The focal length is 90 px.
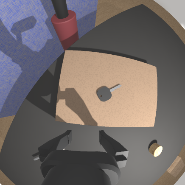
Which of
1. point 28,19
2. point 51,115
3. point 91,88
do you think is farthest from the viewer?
point 28,19

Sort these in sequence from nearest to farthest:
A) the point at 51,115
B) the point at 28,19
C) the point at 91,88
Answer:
the point at 91,88, the point at 51,115, the point at 28,19

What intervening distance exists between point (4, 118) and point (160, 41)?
75.81 inches

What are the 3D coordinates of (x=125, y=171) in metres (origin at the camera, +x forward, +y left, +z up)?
(0.198, -0.114, -0.258)

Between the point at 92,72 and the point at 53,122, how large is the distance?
0.158m

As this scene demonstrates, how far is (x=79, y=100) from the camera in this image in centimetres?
18.0

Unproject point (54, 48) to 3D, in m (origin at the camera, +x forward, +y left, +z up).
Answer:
(0.625, 0.303, 0.365)

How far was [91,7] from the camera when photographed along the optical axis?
50.1cm

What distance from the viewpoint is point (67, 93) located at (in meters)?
0.180

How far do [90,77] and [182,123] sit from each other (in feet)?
1.443

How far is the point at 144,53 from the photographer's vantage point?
240mm

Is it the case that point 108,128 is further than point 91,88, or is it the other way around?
point 108,128

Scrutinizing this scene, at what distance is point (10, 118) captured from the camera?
0.907 meters

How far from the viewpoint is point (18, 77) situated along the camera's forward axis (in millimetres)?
476

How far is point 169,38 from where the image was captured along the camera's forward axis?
26.6 centimetres

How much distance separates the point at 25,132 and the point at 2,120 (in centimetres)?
153.6

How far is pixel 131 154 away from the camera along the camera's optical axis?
8.11 inches

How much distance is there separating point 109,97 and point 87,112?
0.182 feet

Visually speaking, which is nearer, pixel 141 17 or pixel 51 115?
pixel 51 115

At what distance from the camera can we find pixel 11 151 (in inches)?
7.01

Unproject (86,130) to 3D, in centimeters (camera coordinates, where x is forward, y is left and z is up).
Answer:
(20.7, 1.5, -9.5)

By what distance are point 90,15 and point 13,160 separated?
1089 mm
